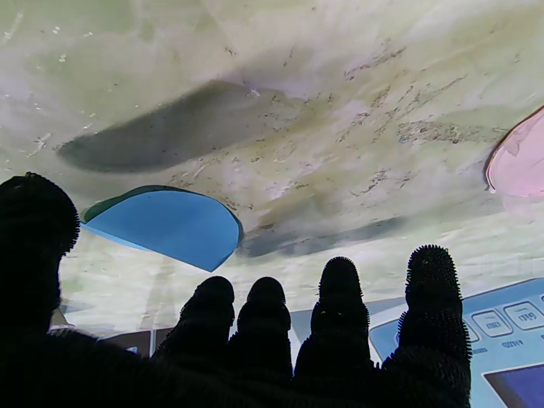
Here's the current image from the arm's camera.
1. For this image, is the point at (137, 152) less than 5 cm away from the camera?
no
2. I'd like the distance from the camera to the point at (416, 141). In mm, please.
Looks like 105 mm.
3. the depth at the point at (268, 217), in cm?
Roughly 14.3 cm.
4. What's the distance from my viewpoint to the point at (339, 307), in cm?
Approximately 11.8 cm.
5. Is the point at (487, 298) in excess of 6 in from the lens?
yes
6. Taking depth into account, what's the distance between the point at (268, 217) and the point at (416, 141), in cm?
Roughly 6.7 cm.
